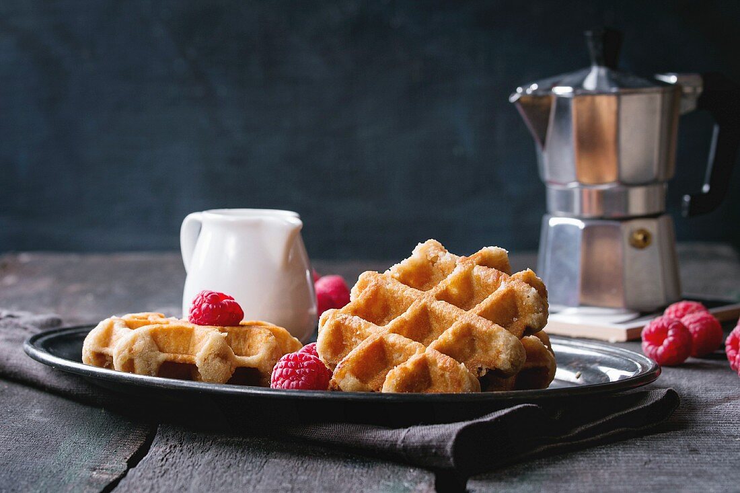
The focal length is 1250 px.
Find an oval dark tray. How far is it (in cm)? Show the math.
Location: (565, 383)
Endpoints: (23, 348), (654, 379)
Apparent span = sqrt((654 - 23)^2 + (379 - 348)^2) = 632 px
Physical span: about 27.2 cm
Distance from the camera = focal length * physical span / apparent span = 1250 * 27.2 / 632 = 53.8 cm
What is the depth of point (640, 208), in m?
0.742
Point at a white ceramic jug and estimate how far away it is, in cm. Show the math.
Location: (251, 265)
Endpoints: (184, 220), (315, 307)
Apparent span = sqrt((315 - 184)^2 + (307 - 220)^2) = 157 px
Physical span: about 7.6 cm
Distance from the camera = focal length * physical span / apparent span = 1250 * 7.6 / 157 = 60.5 cm
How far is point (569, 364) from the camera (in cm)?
57.8
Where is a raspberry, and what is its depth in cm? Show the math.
Location: (301, 372)
Endpoints: (272, 372), (331, 374)
Apparent span = sqrt((331 - 272)^2 + (374 - 372)^2) = 59 px
Physical span: about 2.4 cm
Distance from the camera = focal length * physical span / apparent span = 1250 * 2.4 / 59 = 50.8 cm
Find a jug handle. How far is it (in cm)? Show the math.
Location: (190, 237)
Endpoints: (185, 271), (194, 212)
Apparent span = sqrt((194 - 185)^2 + (271 - 212)^2) = 60 px
Physical span: about 3.1 cm
Distance from the camera = focal length * physical span / apparent span = 1250 * 3.1 / 60 = 64.6 cm
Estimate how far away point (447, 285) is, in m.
0.549
